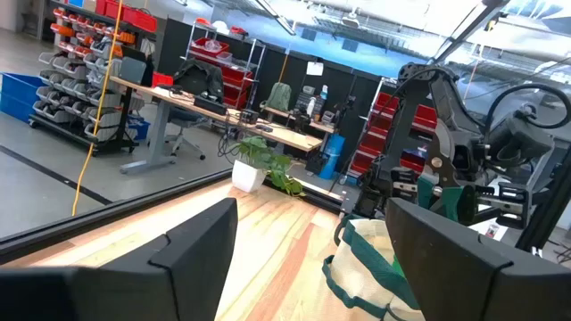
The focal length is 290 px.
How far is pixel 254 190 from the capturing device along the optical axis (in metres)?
0.744

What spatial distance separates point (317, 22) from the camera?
14.995ft

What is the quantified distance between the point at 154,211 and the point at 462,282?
0.510 meters

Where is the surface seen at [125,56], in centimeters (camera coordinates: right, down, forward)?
(-139.2, -91.3, 245.0)

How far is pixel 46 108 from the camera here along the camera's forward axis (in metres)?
2.923

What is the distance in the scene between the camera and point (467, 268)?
2.58 inches

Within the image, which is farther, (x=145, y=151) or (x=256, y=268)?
(x=145, y=151)

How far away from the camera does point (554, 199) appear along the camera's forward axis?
602 millimetres

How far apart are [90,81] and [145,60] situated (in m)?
0.694

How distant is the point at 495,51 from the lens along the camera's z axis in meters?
3.886

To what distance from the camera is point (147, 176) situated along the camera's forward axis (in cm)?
269.9

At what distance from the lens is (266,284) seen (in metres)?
0.407

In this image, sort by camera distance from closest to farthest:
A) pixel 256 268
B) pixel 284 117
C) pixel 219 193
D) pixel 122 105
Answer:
1. pixel 256 268
2. pixel 219 193
3. pixel 122 105
4. pixel 284 117

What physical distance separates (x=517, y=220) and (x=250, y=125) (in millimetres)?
2163

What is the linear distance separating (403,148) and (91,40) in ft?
10.552

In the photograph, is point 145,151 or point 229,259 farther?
point 145,151

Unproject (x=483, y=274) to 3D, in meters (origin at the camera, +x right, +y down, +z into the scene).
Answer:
(0.042, 0.024, 0.061)

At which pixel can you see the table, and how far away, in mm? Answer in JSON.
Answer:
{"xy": [312, 259], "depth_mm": 509}
